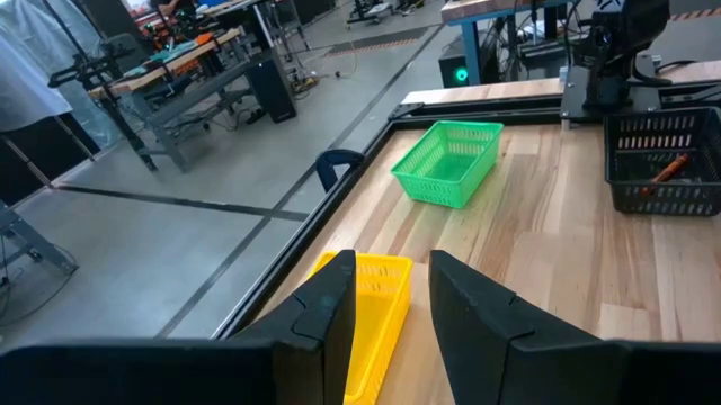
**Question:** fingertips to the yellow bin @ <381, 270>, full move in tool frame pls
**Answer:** 0.9 cm right, 14.8 cm down, 25.6 cm forward

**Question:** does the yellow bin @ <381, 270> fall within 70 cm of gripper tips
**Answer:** Yes

